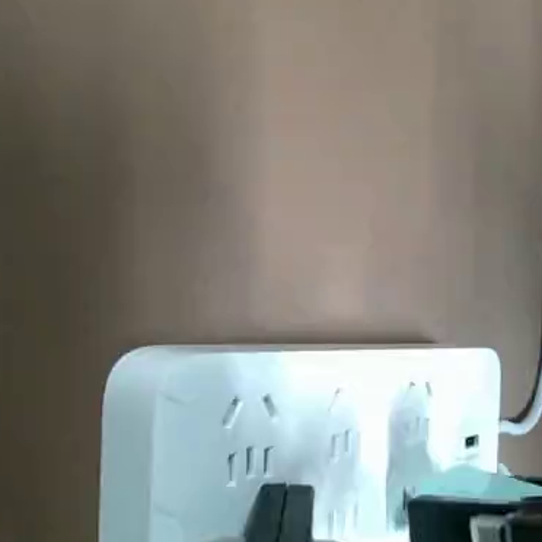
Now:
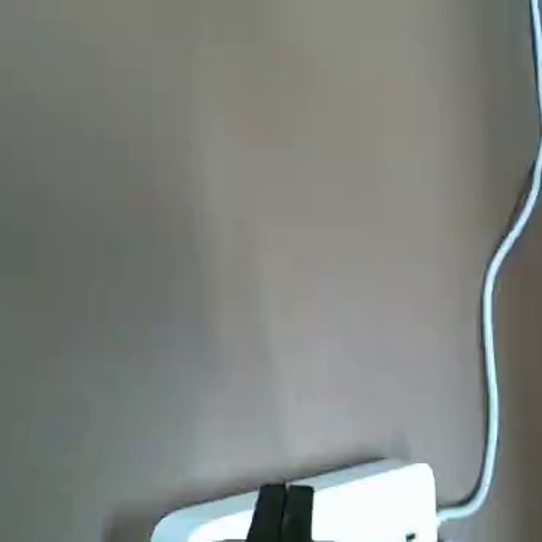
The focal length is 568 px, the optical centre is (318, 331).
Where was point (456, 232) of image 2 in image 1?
[533, 83]
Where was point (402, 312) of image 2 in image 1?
[468, 160]
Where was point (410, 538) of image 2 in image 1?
[469, 441]
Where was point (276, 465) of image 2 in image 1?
[299, 315]
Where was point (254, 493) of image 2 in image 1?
[268, 344]
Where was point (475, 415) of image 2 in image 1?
[534, 318]
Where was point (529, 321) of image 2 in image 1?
out of view
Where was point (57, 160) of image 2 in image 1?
out of view
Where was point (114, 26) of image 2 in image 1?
out of view
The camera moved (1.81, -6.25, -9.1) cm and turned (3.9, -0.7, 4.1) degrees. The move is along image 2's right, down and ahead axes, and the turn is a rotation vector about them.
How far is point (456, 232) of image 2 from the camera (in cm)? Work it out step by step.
In image 1: (533, 83)
Lens distortion: small
Without the rotation = (533, 83) rotated by (-3.9, 0.7, -4.1) degrees = (518, 112)
Shift in y = 112 − 232 = -120 px
Pixels from centre = 112 − 331 = -219 px
Depth = (focal length × move down − pixels from centre × move ahead) / shift = (568 × (-6.25) − (-219) × (-9.1)) / (-120) = (-3550 − 1992.9) / (-120) = -5542.9 / (-120) = 46.2 cm
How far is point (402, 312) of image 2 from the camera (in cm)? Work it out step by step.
In image 1: (468, 160)
Lens distortion: small
Without the rotation = (468, 160) rotated by (-3.9, 0.7, -4.1) degrees = (462, 191)
Shift in y = 191 − 312 = -121 px
Pixels from centre = 191 − 331 = -140 px
Depth = (focal length × move down − pixels from centre × move ahead) / shift = (568 × (-6.25) − (-140) × (-9.1)) / (-121) = (-3550 − 1274) / (-121) = -4824 / (-121) = 39.9 cm
